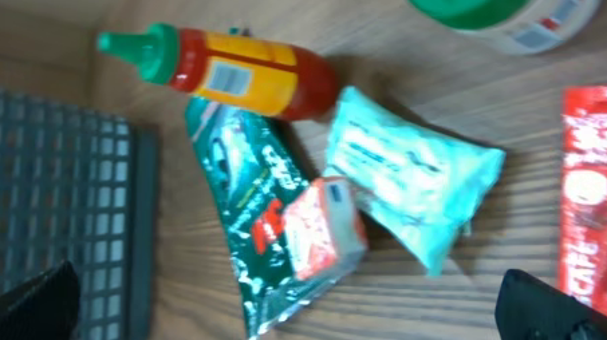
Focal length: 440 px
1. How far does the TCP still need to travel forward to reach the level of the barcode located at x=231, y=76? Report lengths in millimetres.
Along the tool axis, the barcode located at x=231, y=76 sits beyond the tool tip by 218 mm.
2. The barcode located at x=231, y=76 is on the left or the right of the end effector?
To reach the barcode located at x=231, y=76, the hand has to go left.
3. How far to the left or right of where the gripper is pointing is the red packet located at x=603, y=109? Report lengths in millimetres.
The off-center distance of the red packet located at x=603, y=109 from the gripper centerline is 150 mm to the right.
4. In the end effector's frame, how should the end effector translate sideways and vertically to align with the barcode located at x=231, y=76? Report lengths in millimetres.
To center the barcode located at x=231, y=76 on the tool axis, the gripper moves 41 mm to the left and 21 mm down.
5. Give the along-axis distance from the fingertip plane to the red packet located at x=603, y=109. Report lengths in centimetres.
The forward offset of the red packet located at x=603, y=109 from the gripper's fingertips along the tool axis is 12.1 cm.
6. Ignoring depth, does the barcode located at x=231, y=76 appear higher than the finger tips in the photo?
Yes.
